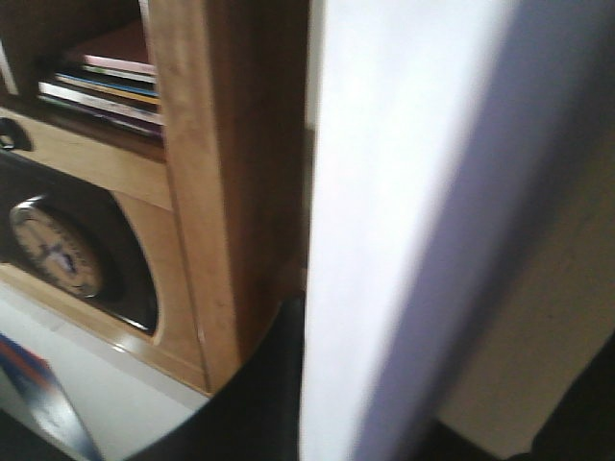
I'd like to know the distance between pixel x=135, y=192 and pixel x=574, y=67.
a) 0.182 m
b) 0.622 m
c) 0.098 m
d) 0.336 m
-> b) 0.622 m
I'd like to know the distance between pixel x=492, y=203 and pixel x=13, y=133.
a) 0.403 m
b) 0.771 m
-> b) 0.771 m
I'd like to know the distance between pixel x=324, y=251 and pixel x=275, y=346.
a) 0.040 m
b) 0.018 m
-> a) 0.040 m
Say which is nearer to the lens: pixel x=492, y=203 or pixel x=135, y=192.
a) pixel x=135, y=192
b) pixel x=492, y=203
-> b) pixel x=492, y=203
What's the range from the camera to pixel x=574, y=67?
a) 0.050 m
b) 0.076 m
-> a) 0.050 m
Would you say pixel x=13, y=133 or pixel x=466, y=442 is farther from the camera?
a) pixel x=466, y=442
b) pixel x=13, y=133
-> b) pixel x=13, y=133
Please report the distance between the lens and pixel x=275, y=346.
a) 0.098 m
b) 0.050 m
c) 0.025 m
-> a) 0.098 m
